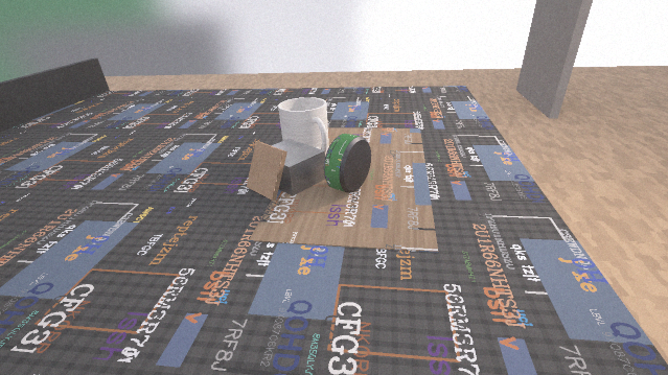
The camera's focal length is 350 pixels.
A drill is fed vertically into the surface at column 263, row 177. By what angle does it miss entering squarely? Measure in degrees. 64
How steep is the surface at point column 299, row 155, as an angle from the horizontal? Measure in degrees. 1
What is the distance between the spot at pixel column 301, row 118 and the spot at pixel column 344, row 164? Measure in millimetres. 155
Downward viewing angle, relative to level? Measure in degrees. 29
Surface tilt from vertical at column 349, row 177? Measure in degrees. 0
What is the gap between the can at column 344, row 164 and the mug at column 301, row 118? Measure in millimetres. 52
